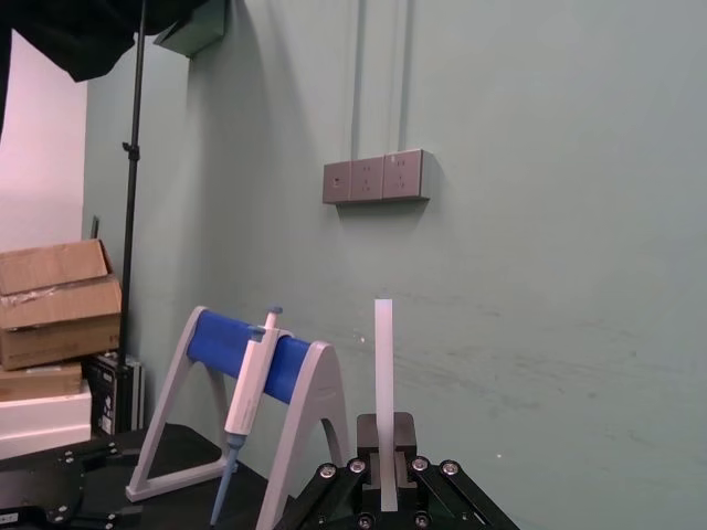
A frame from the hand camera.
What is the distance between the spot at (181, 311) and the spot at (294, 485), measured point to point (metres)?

Roughly 0.74 metres

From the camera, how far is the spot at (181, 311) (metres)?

Roughly 1.49 metres

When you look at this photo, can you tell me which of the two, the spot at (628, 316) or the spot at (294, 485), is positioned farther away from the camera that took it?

The spot at (294, 485)

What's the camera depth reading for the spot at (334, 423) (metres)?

Roughly 0.47 metres

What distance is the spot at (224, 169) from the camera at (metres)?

Roughly 1.31 metres

